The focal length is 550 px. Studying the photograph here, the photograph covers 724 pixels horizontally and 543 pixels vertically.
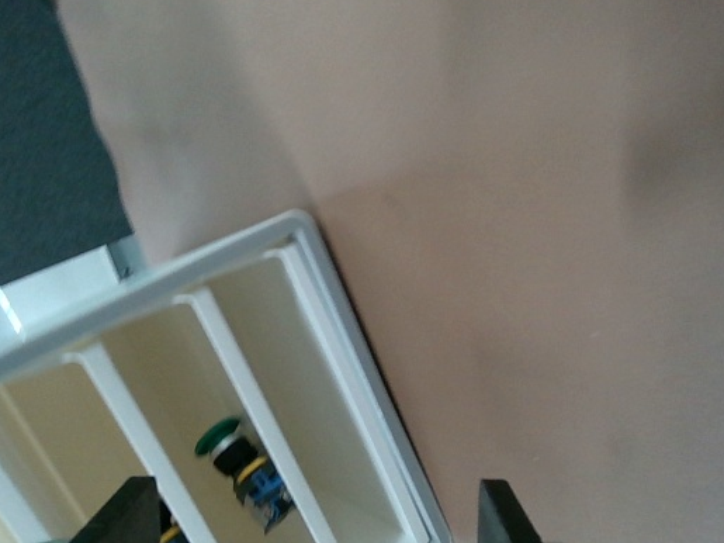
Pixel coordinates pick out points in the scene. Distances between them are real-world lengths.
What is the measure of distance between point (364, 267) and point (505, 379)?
0.363ft

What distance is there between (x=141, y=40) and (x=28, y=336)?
0.293m

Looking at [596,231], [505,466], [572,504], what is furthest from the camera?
[505,466]

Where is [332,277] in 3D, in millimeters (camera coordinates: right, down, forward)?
(-20, 5, 365)

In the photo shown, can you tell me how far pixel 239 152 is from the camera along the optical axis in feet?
1.332

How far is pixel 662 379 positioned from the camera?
215 millimetres

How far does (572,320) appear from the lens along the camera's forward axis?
23.7cm

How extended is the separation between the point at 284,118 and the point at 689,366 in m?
0.256

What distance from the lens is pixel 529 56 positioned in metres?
0.204

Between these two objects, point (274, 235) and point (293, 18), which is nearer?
point (293, 18)

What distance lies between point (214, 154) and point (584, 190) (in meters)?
0.312

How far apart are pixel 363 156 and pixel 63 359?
0.620 ft

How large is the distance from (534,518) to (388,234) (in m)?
0.190

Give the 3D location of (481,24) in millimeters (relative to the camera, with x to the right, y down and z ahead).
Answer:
(46, -94, 213)

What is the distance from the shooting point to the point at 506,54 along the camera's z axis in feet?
0.691

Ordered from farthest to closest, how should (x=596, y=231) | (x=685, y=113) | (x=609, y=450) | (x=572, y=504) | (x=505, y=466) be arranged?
(x=505, y=466) > (x=572, y=504) > (x=609, y=450) > (x=596, y=231) > (x=685, y=113)

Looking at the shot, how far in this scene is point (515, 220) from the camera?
23.9cm

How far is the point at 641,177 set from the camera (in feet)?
0.625

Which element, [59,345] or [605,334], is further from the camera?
[59,345]

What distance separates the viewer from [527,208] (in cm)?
23.1

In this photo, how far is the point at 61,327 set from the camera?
0.269 metres

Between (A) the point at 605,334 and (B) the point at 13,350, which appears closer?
(A) the point at 605,334

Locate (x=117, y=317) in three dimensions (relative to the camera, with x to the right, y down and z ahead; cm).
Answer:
(-13.0, 2.4, 28.5)
